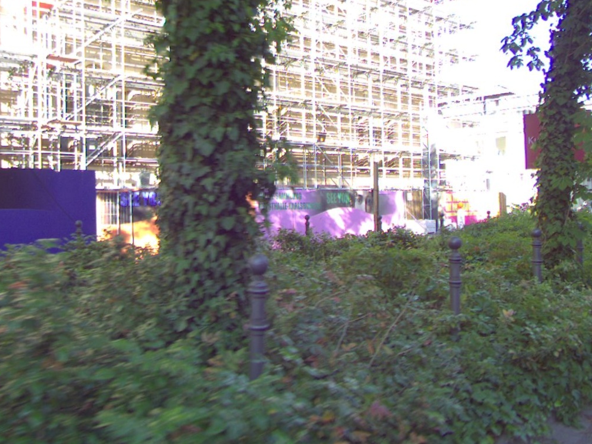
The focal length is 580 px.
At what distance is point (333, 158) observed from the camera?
32022 millimetres

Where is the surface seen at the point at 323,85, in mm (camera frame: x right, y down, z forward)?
(1311, -6699, 30209)

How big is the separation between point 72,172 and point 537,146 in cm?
657

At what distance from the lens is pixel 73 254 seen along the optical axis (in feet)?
23.4

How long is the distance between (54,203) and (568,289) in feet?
22.8

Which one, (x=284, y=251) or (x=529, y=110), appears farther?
(x=529, y=110)

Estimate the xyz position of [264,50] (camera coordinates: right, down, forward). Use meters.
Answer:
(-0.23, -1.16, 4.07)

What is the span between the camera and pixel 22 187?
8.30 meters

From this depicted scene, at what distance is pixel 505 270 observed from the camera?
7.50 metres

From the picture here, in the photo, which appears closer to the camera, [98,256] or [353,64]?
[98,256]

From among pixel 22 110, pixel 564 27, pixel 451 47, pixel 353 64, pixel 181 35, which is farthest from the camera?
pixel 451 47

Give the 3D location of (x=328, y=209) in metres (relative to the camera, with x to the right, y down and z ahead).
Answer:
(1.05, -0.44, 20.94)

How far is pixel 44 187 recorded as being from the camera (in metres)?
8.57

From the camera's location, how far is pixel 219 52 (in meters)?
3.59

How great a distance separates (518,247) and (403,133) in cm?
2910

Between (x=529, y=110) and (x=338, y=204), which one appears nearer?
(x=529, y=110)

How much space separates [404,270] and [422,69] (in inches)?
1073

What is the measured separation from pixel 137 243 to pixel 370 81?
31.8 m

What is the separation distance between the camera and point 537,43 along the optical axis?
787 centimetres

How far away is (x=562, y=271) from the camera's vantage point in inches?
278

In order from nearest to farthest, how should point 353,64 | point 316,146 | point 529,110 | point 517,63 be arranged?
point 517,63
point 529,110
point 316,146
point 353,64

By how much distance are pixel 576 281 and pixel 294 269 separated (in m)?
3.03

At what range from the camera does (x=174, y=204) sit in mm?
3789
